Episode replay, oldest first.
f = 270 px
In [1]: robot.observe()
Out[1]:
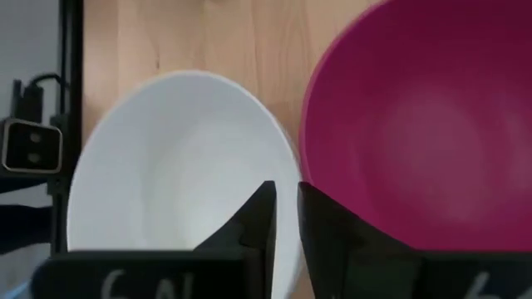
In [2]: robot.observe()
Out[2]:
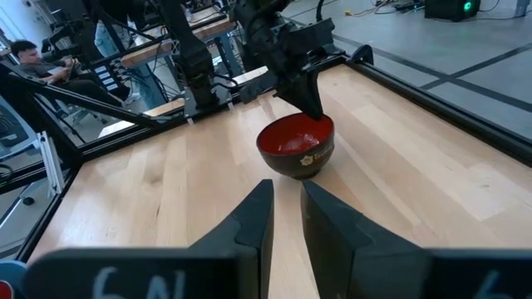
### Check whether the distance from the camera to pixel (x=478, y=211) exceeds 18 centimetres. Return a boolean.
true

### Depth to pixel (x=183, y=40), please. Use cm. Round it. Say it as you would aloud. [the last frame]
fifty-eight centimetres

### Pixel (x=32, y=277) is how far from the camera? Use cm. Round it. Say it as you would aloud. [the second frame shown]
four centimetres

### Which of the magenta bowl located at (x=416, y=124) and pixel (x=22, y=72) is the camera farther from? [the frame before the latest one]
pixel (x=22, y=72)

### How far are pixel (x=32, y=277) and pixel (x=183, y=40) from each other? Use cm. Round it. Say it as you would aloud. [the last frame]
sixty-two centimetres

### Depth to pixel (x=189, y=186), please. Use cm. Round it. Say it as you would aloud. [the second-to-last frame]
twenty-two centimetres

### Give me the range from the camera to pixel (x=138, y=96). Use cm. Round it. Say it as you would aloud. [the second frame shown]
two hundred fifteen centimetres

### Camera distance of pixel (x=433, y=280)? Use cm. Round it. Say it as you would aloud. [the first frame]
four centimetres

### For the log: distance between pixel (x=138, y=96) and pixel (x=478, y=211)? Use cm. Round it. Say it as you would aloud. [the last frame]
two hundred thirty centimetres

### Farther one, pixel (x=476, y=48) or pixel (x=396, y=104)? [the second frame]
pixel (x=476, y=48)

